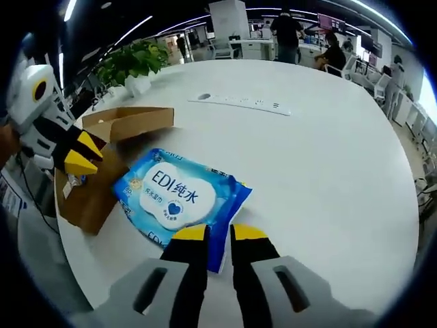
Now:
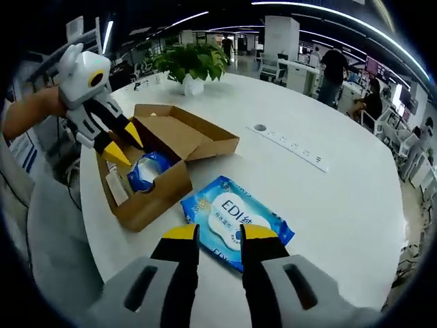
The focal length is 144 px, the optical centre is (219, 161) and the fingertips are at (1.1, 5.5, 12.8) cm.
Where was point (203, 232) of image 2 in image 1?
[137, 215]
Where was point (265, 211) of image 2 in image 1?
[203, 171]
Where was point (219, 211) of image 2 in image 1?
[149, 186]
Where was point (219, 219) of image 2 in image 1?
[149, 194]
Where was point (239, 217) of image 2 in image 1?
[170, 186]
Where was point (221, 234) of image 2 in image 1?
[153, 211]
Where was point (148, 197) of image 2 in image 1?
[85, 193]
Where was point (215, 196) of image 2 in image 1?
[146, 171]
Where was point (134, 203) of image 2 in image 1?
[74, 200]
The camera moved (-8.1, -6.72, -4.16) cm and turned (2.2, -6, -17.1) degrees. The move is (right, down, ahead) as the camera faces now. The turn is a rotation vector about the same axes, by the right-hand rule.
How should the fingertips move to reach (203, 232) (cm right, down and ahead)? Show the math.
In image 1: (137, 215)
Lens distortion: too large to triangulate
Depth ≈ 20.5 cm
Right of the camera ≈ -2.5 cm
Down from the camera ≈ 11.1 cm
Offset = (right, down, depth) - fingertips = (-2.5, 11.1, 20.5) - (1.1, 5.5, 12.8) = (-3.6, 5.6, 7.7) cm
Between the fingers? no
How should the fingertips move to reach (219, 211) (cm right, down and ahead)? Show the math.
In image 1: (149, 186)
Lens distortion: too large to triangulate
Depth ≈ 22.4 cm
Right of the camera ≈ 0.1 cm
Down from the camera ≈ 8.1 cm
Offset = (right, down, depth) - fingertips = (0.1, 8.1, 22.4) - (1.1, 5.5, 12.8) = (-1.0, 2.6, 9.6) cm
Between the fingers? no
